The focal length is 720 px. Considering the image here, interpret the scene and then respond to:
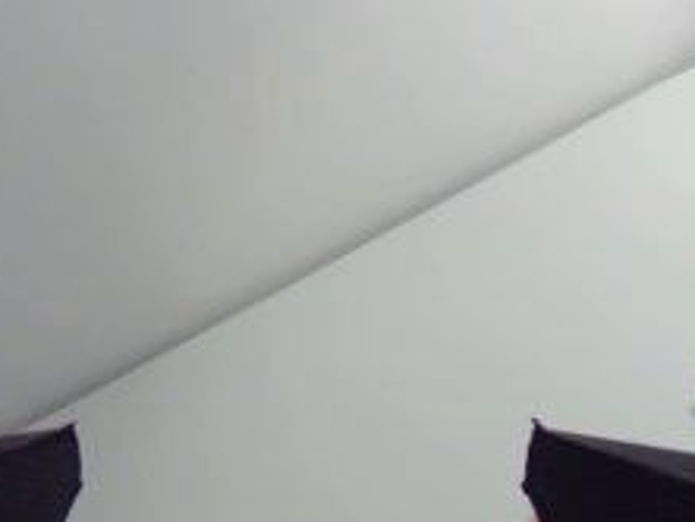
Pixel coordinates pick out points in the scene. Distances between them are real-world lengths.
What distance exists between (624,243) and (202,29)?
47.4 centimetres

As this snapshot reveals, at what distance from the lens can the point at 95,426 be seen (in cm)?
70.2

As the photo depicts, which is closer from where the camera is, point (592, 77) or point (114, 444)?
point (114, 444)

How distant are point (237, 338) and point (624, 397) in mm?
437

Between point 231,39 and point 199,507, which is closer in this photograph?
point 199,507

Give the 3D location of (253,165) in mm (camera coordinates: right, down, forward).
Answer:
(-104, -106, 783)

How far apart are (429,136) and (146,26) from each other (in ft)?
1.171

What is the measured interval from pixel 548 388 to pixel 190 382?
37.7 cm

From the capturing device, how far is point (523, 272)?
0.637m

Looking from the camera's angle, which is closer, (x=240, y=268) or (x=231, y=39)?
(x=231, y=39)

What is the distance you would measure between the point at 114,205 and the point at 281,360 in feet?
0.822

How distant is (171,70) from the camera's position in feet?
2.365

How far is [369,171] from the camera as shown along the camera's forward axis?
0.837m

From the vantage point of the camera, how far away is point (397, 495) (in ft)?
1.462

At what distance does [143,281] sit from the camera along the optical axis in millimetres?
775

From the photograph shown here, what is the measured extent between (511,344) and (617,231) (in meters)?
0.174

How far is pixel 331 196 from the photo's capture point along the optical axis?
82.8cm

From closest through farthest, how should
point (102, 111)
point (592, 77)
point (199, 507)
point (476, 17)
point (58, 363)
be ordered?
point (199, 507) → point (102, 111) → point (58, 363) → point (476, 17) → point (592, 77)

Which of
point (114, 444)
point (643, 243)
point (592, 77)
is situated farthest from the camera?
point (592, 77)

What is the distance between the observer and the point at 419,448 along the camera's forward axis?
1.577ft

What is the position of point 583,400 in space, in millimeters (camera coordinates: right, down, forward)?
(158, 92, 451)

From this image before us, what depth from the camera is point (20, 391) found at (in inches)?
29.77

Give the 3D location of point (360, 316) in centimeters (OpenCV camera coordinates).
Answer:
(1.2, 5.3, 68.8)
